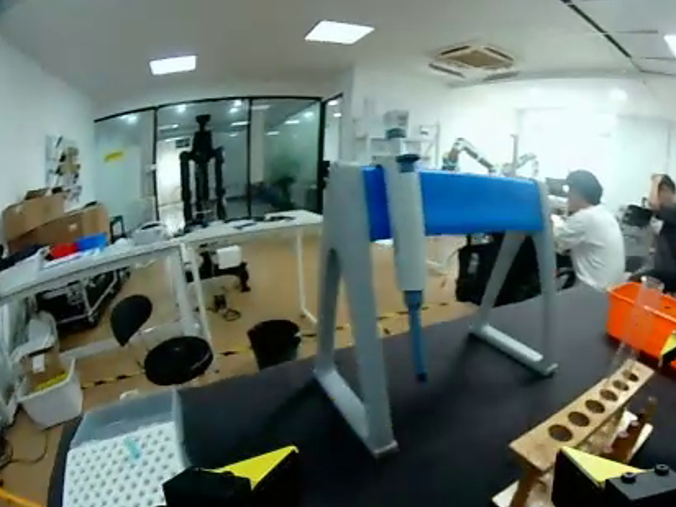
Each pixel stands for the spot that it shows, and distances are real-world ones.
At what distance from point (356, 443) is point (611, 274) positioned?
1.90 metres

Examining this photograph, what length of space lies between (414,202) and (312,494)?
272mm

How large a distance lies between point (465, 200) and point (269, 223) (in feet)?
5.12

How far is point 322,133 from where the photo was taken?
231.71 inches

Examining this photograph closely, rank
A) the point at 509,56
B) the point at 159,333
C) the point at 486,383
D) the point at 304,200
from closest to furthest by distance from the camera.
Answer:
the point at 486,383
the point at 159,333
the point at 509,56
the point at 304,200

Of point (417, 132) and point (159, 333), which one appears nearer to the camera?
point (159, 333)

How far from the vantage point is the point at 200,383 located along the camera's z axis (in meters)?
1.71

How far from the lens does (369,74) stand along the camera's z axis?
457.7 centimetres

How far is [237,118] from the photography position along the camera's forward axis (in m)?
5.33

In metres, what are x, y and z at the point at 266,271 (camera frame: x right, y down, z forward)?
(-0.734, 0.162, 3.532)

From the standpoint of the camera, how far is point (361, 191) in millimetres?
294

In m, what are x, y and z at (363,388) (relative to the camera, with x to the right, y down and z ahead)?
(0.021, 0.122, 0.300)

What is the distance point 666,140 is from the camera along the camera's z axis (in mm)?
3155

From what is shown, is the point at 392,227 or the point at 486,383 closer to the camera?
the point at 392,227

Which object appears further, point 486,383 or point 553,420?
point 486,383

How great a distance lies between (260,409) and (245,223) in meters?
1.58

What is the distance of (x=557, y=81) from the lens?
138.86 inches

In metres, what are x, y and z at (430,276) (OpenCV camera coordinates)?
(0.879, 0.213, 3.233)

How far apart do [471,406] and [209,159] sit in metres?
3.03

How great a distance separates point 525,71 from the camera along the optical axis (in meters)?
3.75

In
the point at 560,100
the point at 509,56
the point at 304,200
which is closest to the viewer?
the point at 509,56

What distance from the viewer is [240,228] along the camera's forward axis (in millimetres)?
1760

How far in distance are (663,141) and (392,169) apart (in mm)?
5566
